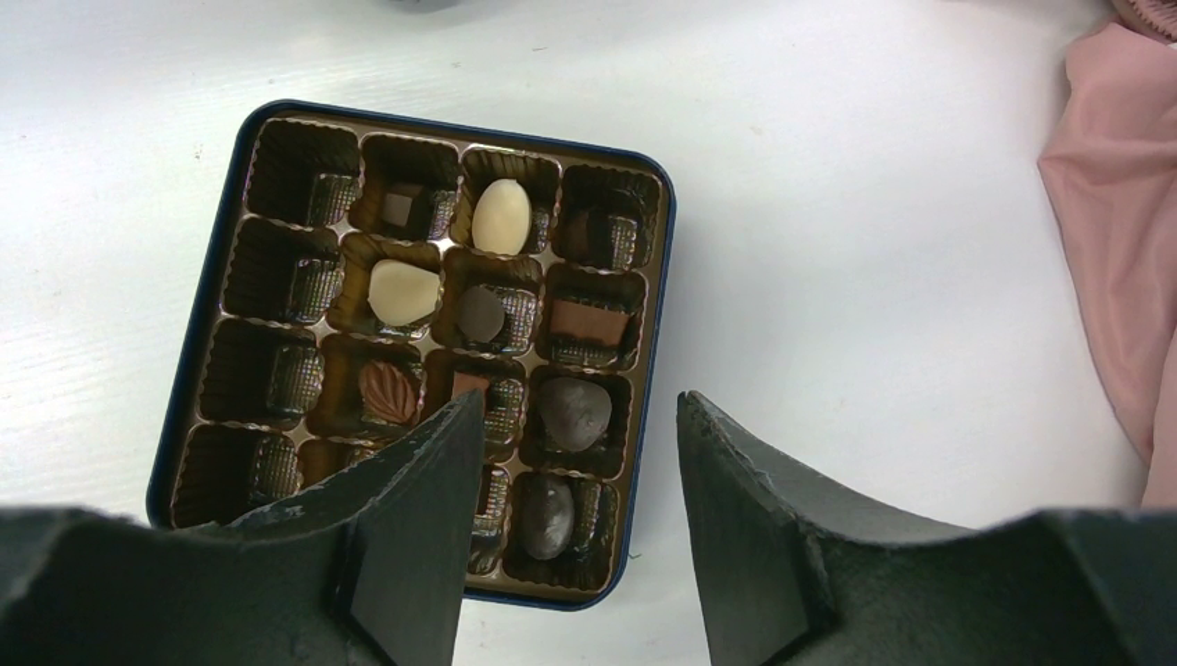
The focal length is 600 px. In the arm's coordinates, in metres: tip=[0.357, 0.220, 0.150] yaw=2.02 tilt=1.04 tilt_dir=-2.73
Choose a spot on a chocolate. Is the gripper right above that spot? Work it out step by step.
Chocolate: at (573, 401)
Where the gripper would land: (567, 414)
Error right in the picture ≈ 0.003 m
Error up in the picture ≈ 0.005 m
Picture right, in the arm's axes = (cos(yaw), sin(yaw)) = (cos(2.02), sin(2.02)) = (-0.434, 0.901)
Picture up, in the arm's axes = (-sin(yaw), cos(yaw)) = (-0.901, -0.434)
Move = error right × picture right + error up × picture up = 0.003 × (-0.434, 0.901) + 0.005 × (-0.901, -0.434) = (-0.006, 0.001) m
New position = tip + move = (0.357, 0.220) + (-0.006, 0.001) = (0.351, 0.221) m
Length of the move = √((-0.006)² + 0.001²) = 0.006 m
Lined up (within 0.02 m)? 0.006 < 0.02, so yes
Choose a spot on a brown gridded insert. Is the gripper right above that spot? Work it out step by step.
Brown gridded insert: at (361, 190)
Where the gripper would land: (567, 414)
Error right in the picture ≈ -0.088 m
Error up in the picture ≈ 0.094 m
Picture right, in the arm's axes = (cos(yaw), sin(yaw)) = (cos(2.02), sin(2.02)) = (-0.434, 0.901)
Picture up, in the arm's axes = (-sin(yaw), cos(yaw)) = (-0.901, -0.434)
Move = error right × picture right + error up × picture up = -0.088 × (-0.434, 0.901) + 0.094 × (-0.901, -0.434) = (-0.047, -0.120) m
New position = tip + move = (0.357, 0.220) + (-0.047, -0.120) = (0.310, 0.100) m
Length of the move = √((-0.047)² + (-0.120)²) = 0.129 m
Lined up (within 0.02 m)? 0.129 ≥ 0.02, so no
